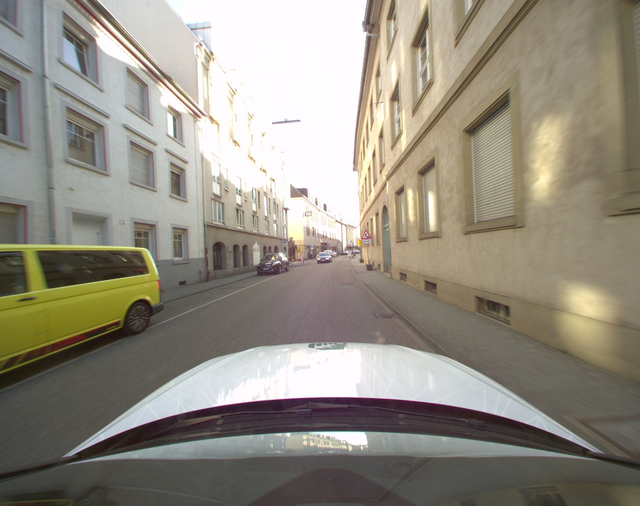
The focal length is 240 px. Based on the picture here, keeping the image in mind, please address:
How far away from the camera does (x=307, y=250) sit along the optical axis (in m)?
49.9

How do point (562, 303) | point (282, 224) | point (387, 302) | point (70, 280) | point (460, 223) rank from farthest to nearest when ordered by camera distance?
point (282, 224) > point (387, 302) > point (460, 223) > point (70, 280) > point (562, 303)

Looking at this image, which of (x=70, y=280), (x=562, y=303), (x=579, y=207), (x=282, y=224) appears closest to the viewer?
(x=579, y=207)

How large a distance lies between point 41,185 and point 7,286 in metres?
5.20

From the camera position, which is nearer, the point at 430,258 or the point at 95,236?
the point at 430,258

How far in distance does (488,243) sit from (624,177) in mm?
2200

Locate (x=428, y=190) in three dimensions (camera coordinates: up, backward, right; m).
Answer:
(1.95, -7.73, 3.34)

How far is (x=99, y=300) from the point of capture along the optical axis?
14.0 ft

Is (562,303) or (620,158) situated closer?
(620,158)

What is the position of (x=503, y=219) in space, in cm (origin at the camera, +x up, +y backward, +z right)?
(54, -411, 308)

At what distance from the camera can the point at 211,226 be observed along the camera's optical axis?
597 inches

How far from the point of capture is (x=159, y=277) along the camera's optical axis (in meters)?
6.00

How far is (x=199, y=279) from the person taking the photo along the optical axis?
44.4ft

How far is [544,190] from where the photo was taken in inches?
132

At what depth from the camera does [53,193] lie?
260 inches

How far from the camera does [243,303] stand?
7.56 metres

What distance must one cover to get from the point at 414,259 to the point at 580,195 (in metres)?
5.92

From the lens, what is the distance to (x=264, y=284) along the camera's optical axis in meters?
12.6

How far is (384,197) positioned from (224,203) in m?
11.0

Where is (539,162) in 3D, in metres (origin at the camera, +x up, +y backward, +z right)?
(1.26, -3.42, 3.07)

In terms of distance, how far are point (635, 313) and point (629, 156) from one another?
5.22 feet

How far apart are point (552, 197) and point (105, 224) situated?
11.8 metres

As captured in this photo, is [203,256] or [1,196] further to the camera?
[203,256]
